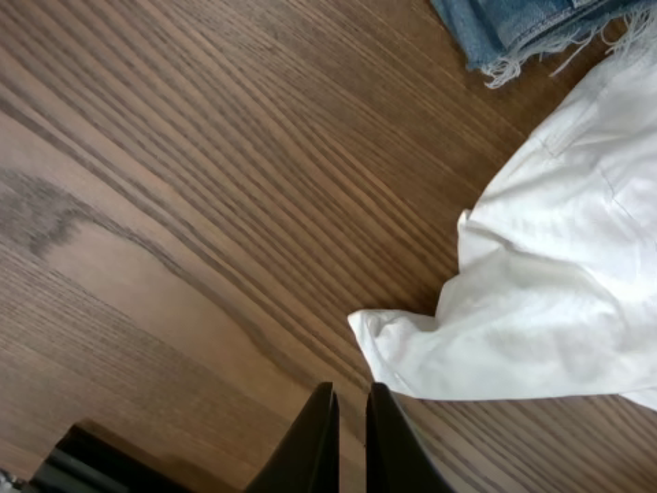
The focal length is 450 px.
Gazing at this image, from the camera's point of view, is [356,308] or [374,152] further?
[356,308]

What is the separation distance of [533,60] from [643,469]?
0.27 m

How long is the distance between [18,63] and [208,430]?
0.735 feet

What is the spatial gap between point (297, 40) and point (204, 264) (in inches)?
4.97

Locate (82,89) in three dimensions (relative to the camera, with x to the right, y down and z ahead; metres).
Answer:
(-0.120, -0.077, 0.225)

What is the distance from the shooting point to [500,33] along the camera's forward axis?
0.567 ft

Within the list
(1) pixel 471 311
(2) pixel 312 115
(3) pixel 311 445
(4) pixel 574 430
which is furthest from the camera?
(4) pixel 574 430

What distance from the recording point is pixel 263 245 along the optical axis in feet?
0.80

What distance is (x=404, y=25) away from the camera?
0.21m

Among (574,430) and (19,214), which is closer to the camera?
(19,214)

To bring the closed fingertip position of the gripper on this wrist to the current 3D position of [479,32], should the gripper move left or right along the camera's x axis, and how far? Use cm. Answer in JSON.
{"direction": "right", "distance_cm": 5.9}

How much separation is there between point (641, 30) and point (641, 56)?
12 millimetres

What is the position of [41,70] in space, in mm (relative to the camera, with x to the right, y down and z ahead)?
(-139, -86, 223)

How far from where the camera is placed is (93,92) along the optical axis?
22.5 cm

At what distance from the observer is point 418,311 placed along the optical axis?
0.25 m

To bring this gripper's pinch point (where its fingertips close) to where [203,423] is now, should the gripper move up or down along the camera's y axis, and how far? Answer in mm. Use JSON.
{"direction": "down", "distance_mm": 76}

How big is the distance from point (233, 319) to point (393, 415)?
0.637ft

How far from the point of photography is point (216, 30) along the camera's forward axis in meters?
0.21

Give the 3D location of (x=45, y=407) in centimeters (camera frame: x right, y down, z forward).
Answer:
(-17.1, 9.8, 27.9)

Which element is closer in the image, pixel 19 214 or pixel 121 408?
pixel 19 214

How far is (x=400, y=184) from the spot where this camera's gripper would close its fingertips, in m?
0.16

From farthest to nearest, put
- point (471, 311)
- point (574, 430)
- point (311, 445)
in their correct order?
point (574, 430) → point (471, 311) → point (311, 445)

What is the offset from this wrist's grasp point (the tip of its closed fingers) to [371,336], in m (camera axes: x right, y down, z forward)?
(0.020, 0.017, 0.156)

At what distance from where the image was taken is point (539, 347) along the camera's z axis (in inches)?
10.02

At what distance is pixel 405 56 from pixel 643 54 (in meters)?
0.12

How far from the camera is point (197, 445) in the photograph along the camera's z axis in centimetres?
28.4

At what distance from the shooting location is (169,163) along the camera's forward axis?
23.4 centimetres
